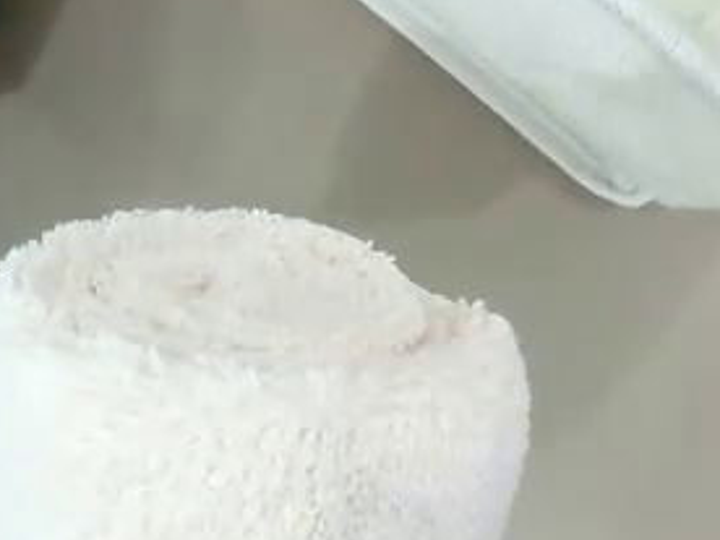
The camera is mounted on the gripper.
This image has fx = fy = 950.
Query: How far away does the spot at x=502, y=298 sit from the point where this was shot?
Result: Approx. 12.2 in.
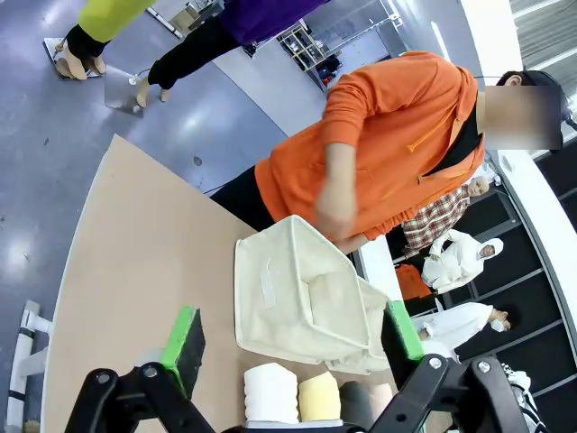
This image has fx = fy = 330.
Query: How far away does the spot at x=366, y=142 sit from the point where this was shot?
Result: Approx. 29.3 in.
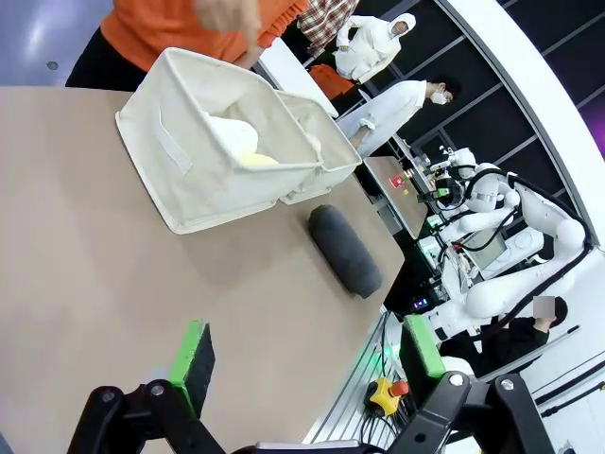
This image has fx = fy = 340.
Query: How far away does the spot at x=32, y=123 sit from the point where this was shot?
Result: Approx. 12.4 in.
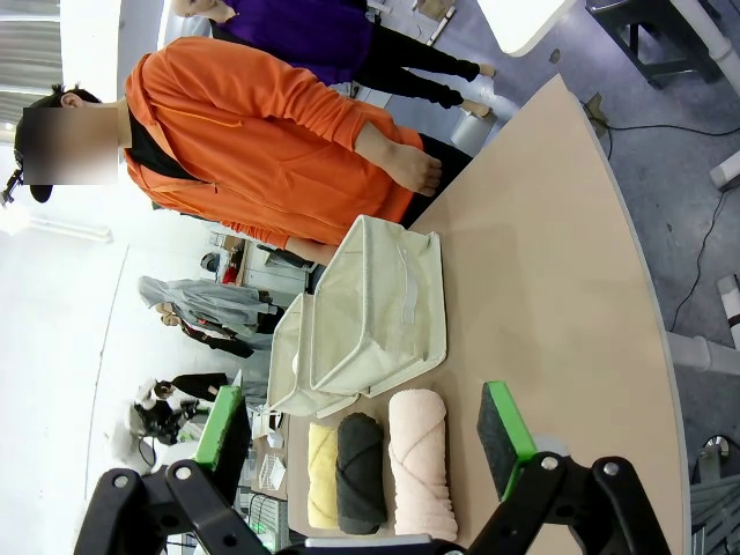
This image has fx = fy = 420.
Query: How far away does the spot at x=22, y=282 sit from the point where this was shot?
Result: Approx. 155.7 in.
